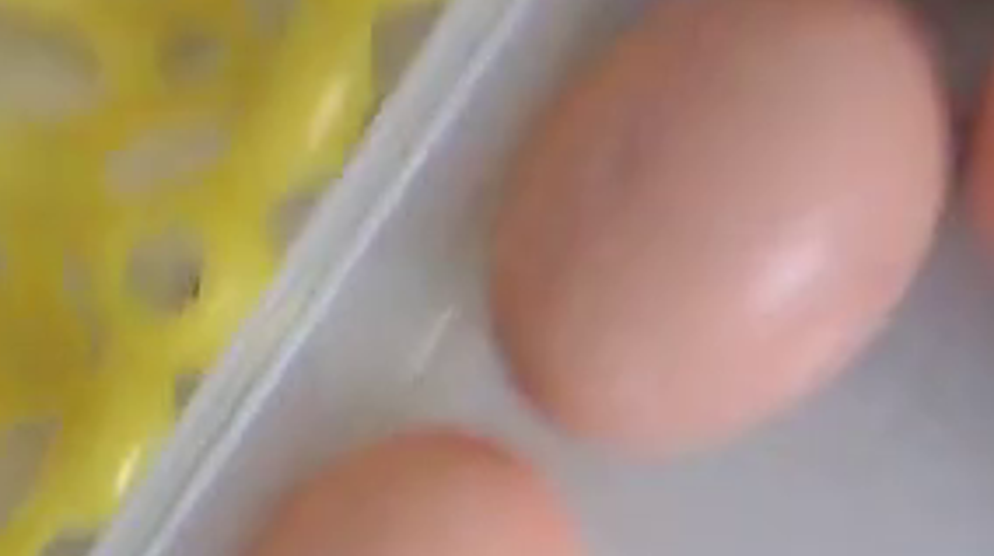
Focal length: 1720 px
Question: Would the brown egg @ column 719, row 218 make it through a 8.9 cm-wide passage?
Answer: yes

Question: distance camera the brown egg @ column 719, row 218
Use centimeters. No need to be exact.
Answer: around 17 cm

